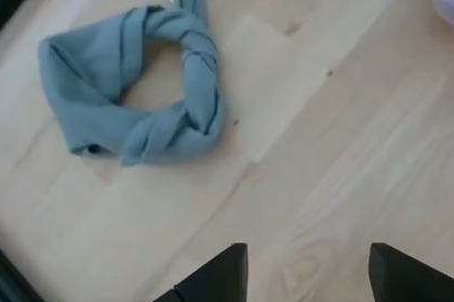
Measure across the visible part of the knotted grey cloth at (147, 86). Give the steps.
Actual size ≈ 12.9 cm
Endpoints: (54, 112), (217, 68)
Size in the image = √((217 - 54)² + (112 - 68)²) = 169 px
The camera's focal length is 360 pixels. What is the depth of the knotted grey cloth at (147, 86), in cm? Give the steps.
Depth = focal length × actual size / size in the image = 360 × 12.9 / 169 = 27.5 cm
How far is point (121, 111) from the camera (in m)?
0.275
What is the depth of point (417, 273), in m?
0.082
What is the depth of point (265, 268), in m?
0.273
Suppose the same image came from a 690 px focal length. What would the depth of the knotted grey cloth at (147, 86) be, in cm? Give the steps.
Depth = focal length × actual size / size in the image = 690 × 12.9 / 169 = 52.7 cm
